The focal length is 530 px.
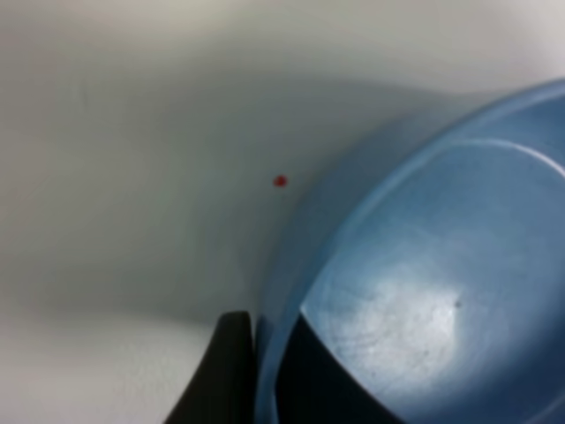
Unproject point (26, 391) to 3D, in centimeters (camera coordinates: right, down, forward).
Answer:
(-5.9, 4.1, 12.4)

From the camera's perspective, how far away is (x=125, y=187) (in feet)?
0.387

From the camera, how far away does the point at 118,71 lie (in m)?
0.114

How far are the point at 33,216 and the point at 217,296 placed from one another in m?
0.044

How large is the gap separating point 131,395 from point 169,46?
0.081 meters

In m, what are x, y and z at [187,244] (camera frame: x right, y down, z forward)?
(-0.021, 0.007, 0.122)

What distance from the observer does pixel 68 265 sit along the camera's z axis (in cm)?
12.0

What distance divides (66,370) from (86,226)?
35 mm

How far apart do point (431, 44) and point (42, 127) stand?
8.8 centimetres

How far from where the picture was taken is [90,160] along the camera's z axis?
0.117 m

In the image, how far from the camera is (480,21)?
0.403ft

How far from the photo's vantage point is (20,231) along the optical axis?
0.117m

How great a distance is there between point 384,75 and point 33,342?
0.101 metres

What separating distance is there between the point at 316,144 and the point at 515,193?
0.177 ft

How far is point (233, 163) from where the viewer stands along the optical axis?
12.0cm

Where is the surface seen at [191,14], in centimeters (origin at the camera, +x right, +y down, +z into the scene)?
(-1.9, -4.2, 11.3)

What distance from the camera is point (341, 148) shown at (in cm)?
12.4

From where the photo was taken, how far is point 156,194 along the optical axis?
0.390 feet
